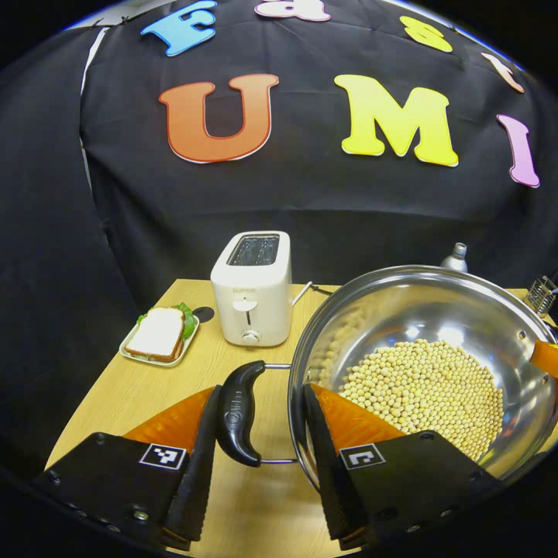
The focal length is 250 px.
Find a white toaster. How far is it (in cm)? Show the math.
Pixel: (253, 268)
Endpoints: (213, 289), (289, 288)
Span in pixels = sqrt((289 - 213)^2 + (289 - 288)^2) = 76 px
Physical span ≈ 11.5 cm
Distance = focal length * physical span / span in pixels = 250 * 11.5 / 76 = 37.8 cm
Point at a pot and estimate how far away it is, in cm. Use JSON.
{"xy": [408, 303], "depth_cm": 20.9}
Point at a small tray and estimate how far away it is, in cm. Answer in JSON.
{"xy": [125, 342], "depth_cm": 40.0}
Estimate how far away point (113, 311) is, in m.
0.650
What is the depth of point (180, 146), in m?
0.503
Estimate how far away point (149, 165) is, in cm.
52.3
